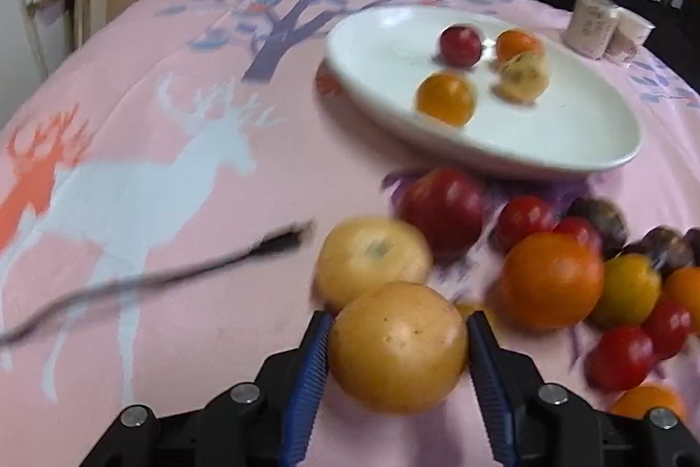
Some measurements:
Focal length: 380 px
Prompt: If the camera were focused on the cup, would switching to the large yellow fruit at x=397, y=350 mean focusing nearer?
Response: yes

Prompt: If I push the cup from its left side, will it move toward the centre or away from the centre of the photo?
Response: away from the centre

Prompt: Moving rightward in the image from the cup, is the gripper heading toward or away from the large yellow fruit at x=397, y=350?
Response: away from

